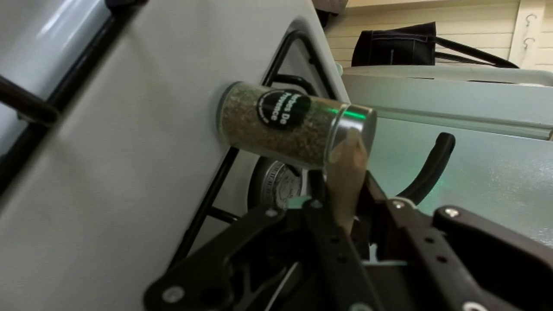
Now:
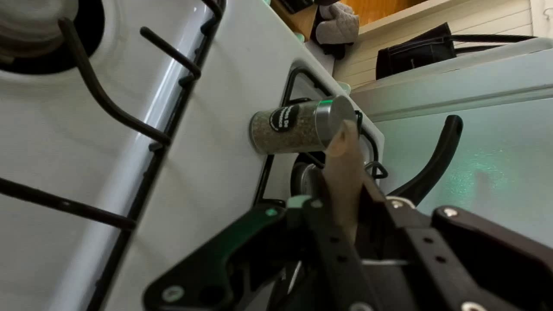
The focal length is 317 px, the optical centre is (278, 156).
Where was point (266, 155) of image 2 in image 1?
[228, 146]
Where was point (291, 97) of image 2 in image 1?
[280, 71]
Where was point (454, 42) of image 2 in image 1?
[436, 45]
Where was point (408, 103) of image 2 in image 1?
[392, 103]
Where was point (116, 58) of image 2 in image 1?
out of view
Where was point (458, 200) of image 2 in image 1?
hidden
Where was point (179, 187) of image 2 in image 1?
[73, 186]
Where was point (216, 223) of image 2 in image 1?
[131, 243]
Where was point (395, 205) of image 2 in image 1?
on the gripper
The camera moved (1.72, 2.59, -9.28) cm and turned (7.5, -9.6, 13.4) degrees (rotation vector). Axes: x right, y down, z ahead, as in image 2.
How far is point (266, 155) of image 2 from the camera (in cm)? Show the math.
In image 1: (228, 146)
Lens distortion: small
Without the rotation = (228, 146) rotated by (-7.5, 9.6, -13.4) degrees = (285, 193)
Shift in y = 193 - 155 = 38 px
Pixels from centre = 193 - 156 = 37 px
Depth = (focal length × move down - pixels from centre × move ahead) / shift = (317 × 2.59 - 37 × (-9.28)) / 38 = (821.03 - (-343.36)) / 38 = 1164.39 / 38 = 30.6 cm
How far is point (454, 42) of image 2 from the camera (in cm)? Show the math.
In image 1: (436, 45)
Lens distortion: small
Without the rotation = (436, 45) rotated by (-7.5, 9.6, -13.4) degrees = (471, 40)
Shift in x = 471 - 454 = 17 px
Pixels from centre = 471 - 278 = 193 px
Depth = (focal length × move right - pixels from centre × move ahead) / shift = (317 × 1.72 - 193 × (-9.28)) / 17 = (545.24 - (-1791.04)) / 17 = 2336.28 / 17 = 137.4 cm
